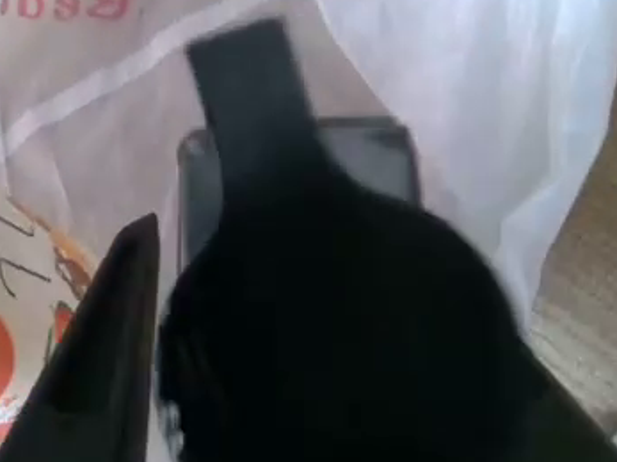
Question: camera to point (x=166, y=61) distance pls
In meters, please. No need to be exact.
Answer: I'd say 0.20m.

Question: distance from camera to point (x=608, y=265)? In meters, please. No need to be exact.
Answer: About 0.17m.

Question: Along the viewing direction, how far away is point (x=146, y=171)? In meters, please. No need to be exact.
Answer: Point (x=146, y=171) sits about 0.19m away.

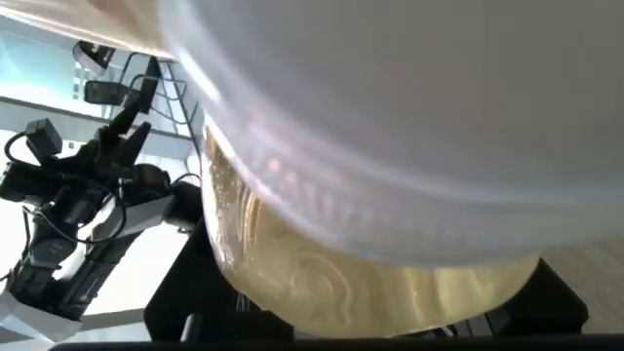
Question: camera to point (x=96, y=229) distance pls
In meters, please. No need to be exact.
Answer: I'd say 0.65m.

Question: distance from camera to point (x=50, y=250)? In meters, please. No need to be exact.
Answer: About 0.63m.

Question: Along the viewing direction, how far away is point (x=82, y=297)? In meters, please. No need to be exact.
Answer: Point (x=82, y=297) sits about 0.69m away.

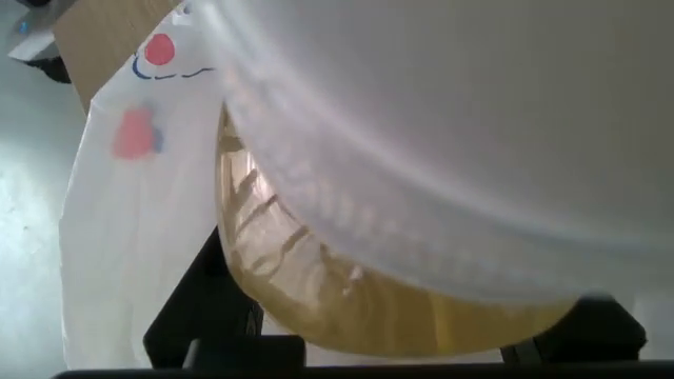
Question: camera to point (x=97, y=60) distance pls
In meters, please. No need to be exact.
Answer: I'd say 0.32m.

Question: distance from camera to point (x=79, y=63)? In meters, please. No need to be exact.
Answer: About 0.33m.

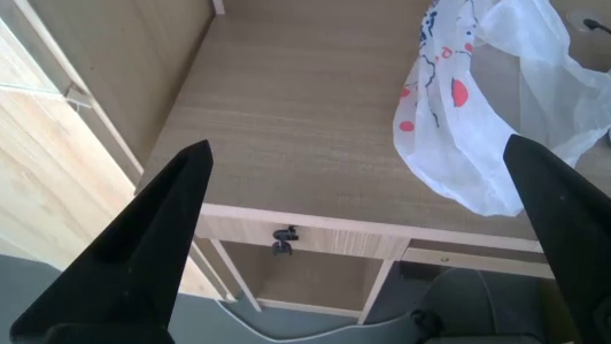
Question: camera to point (x=280, y=168) distance pls
In meters, please. No need to be exact.
Answer: I'd say 0.42m.

Question: distance from camera to point (x=91, y=23)? In meters, please. No need to be exact.
Answer: About 0.35m.

